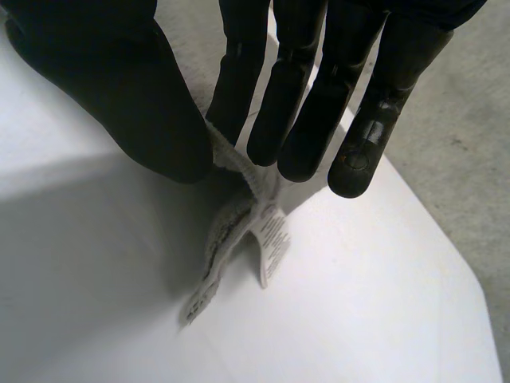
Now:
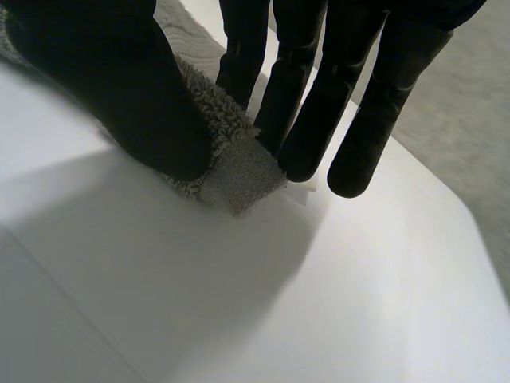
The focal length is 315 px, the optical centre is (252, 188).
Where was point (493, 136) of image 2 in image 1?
[507, 222]
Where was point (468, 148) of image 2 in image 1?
[483, 227]
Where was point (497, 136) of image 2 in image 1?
out of view
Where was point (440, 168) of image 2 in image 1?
[453, 237]
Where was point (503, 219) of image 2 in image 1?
[500, 293]
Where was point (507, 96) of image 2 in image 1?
out of view
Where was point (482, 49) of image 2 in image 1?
out of view
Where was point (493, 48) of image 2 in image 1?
out of view
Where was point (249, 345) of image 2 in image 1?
out of view
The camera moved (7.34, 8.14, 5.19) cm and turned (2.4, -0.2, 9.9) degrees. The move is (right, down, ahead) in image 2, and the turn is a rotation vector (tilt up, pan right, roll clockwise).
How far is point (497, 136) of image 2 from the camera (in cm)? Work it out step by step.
Same point in image 1: out of view, so can't triangulate
Depth by eye ≈ 47.0 cm
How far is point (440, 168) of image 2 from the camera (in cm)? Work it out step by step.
Same point in image 1: (453, 237)
Lens distortion: small
Corrected for the turn = (453, 237) rotated by (-2.4, 0.2, -9.9) degrees = (462, 215)
Disparity in y = 215 - 168 = 47 px
Pixels from centre = 215 - 188 = 27 px
Depth = (focal length × move down - pixels from centre × move ahead) / disparity = (315 × 8.14 - 27 × 5.19) / 47 = (2564.1 - 140.13) / 47 = 2423.97 / 47 = 51.6 cm
